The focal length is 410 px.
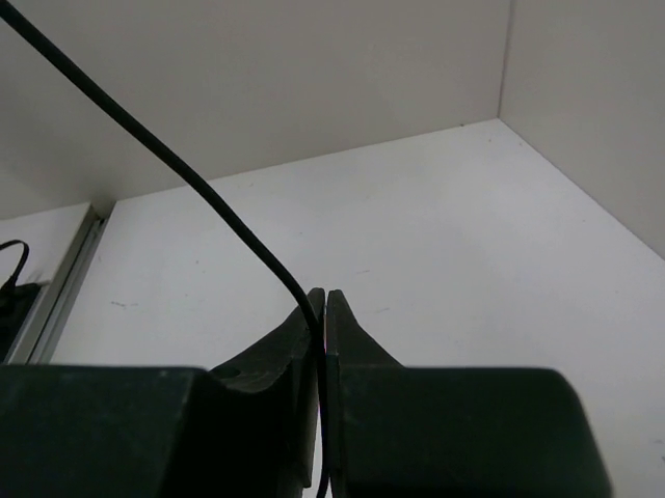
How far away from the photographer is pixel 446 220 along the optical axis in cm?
54.6

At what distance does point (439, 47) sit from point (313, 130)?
243 millimetres

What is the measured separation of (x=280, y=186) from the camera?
2.187ft

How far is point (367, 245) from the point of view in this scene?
531 millimetres

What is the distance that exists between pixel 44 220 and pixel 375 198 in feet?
1.822

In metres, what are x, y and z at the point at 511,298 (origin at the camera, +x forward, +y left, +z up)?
(0.436, -0.182, -0.056)

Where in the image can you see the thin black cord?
(197, 187)

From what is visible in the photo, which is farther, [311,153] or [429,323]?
[311,153]

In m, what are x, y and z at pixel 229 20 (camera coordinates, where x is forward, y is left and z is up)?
(0.570, 0.159, 0.319)

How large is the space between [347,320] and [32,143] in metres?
0.716

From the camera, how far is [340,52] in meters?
0.628

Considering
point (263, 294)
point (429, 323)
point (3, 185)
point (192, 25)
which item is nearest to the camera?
point (429, 323)

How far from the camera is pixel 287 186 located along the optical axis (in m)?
0.664

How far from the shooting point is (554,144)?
597 millimetres

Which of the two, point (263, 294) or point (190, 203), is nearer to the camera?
point (263, 294)

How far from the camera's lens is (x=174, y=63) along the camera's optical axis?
1.936 ft

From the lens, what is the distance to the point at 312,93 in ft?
2.164

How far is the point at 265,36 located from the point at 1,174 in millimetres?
473
